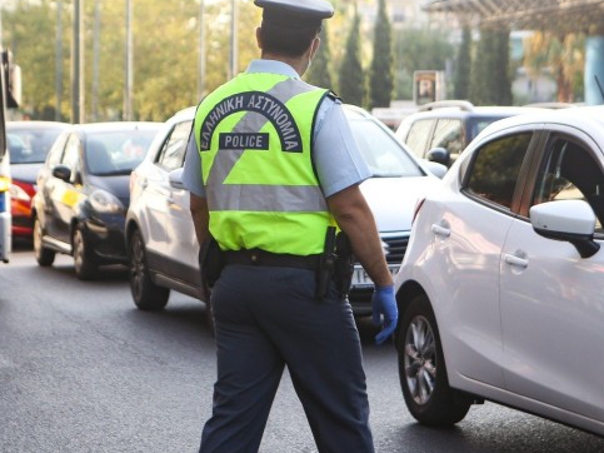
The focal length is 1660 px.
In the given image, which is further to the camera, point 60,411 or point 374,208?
point 374,208

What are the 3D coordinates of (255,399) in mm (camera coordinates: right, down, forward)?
(-139, 520, 5001)

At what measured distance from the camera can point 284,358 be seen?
501 centimetres

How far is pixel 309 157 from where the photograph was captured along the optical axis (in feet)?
15.8

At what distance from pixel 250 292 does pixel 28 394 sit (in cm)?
477

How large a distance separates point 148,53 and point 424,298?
59.5m

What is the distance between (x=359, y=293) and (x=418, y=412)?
3131 mm

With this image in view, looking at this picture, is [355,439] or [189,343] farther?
[189,343]

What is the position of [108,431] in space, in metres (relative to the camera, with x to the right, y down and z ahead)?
(-0.95, 1.00, 8.14)

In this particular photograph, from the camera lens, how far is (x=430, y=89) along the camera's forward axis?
3529 cm

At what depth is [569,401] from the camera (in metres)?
6.73

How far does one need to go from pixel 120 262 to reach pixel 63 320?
10.1ft

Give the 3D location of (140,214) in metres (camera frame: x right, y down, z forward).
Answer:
(-1.36, -0.10, 13.96)

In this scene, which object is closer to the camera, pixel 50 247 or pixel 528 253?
pixel 528 253

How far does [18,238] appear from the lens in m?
22.0

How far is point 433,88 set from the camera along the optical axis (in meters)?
35.4

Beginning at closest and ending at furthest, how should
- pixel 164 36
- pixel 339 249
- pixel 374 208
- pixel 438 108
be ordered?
pixel 339 249 < pixel 374 208 < pixel 438 108 < pixel 164 36

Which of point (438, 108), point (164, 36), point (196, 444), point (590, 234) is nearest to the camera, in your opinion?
point (590, 234)

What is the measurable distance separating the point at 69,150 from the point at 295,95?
13587mm

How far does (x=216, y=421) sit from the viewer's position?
5.02 meters

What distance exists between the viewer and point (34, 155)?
75.3 feet

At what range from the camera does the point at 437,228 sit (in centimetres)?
800

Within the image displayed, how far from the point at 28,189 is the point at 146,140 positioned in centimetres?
412
